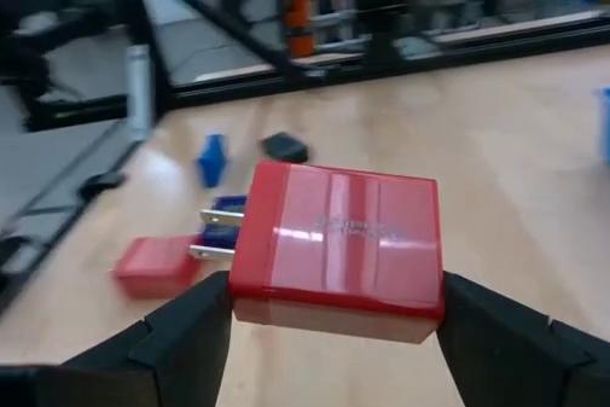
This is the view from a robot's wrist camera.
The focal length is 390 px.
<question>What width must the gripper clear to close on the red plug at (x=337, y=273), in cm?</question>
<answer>5.3 centimetres</answer>
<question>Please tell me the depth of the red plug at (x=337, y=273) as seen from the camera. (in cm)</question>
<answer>9.7 centimetres</answer>
